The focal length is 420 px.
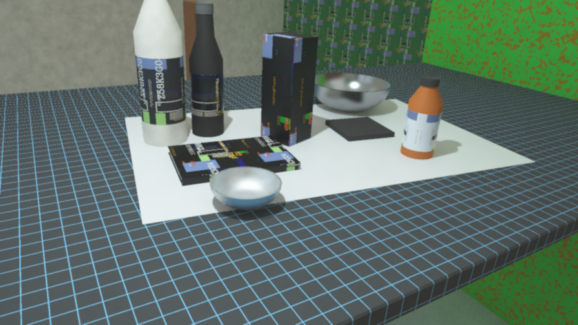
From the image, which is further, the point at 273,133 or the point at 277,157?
the point at 273,133

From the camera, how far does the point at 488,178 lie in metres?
0.667

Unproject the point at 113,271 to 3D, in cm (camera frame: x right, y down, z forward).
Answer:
(-17.7, 10.9, 42.0)

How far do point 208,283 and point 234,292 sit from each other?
3.0cm

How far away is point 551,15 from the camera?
3.931 feet

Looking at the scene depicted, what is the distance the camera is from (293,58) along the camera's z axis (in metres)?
0.683

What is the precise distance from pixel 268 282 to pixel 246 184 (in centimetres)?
19.7

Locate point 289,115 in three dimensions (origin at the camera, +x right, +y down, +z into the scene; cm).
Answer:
(0.2, -8.1, 72.4)

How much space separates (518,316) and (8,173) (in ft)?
5.126

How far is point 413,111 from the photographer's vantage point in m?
0.701

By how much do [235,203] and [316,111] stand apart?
48.8 centimetres

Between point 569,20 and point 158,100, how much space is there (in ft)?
3.745

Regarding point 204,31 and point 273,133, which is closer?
point 204,31

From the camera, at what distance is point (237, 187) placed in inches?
22.89

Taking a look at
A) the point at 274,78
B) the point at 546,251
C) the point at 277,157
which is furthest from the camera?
the point at 546,251

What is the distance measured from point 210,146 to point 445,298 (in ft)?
4.201

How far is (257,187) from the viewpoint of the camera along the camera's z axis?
1.916 ft

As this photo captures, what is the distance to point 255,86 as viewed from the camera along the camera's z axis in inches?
44.81

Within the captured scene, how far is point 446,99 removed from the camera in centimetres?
111.4

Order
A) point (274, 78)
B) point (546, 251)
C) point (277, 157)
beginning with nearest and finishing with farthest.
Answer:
1. point (277, 157)
2. point (274, 78)
3. point (546, 251)

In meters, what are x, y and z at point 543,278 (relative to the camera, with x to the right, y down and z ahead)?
(0.824, 0.375, 1.352)

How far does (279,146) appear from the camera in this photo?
716mm
